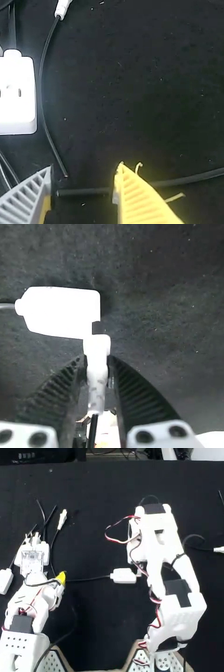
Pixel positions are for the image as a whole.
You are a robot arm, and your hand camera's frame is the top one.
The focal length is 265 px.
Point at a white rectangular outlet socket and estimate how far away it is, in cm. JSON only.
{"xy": [10, 94], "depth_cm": 16.3}
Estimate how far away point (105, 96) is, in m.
0.197
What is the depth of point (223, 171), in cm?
17.9
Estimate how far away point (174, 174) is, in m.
0.177
